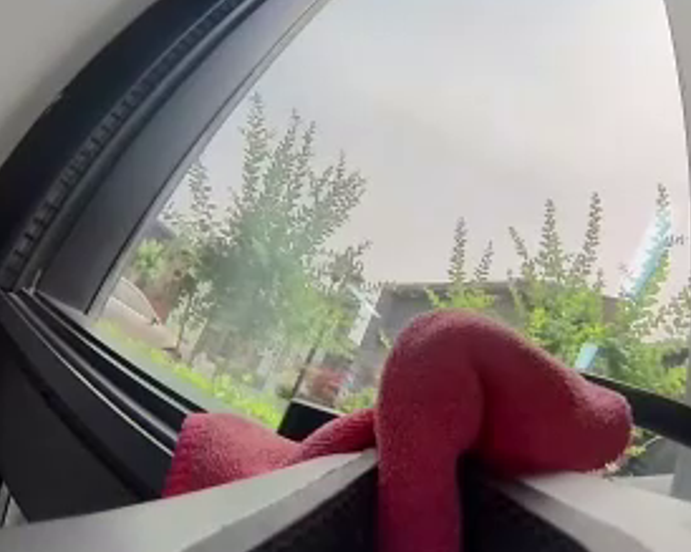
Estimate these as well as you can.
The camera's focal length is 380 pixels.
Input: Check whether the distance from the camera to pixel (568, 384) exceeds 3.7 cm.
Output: yes
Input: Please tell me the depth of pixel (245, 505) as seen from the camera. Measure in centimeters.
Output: Around 7.2 cm.
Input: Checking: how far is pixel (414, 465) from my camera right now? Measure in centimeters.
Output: 8.8 cm.
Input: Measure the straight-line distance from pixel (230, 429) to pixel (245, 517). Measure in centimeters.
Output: Approximately 5.7 cm.
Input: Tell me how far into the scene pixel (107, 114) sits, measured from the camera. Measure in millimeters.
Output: I'd estimate 300 mm.
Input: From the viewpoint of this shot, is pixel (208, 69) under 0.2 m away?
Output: no
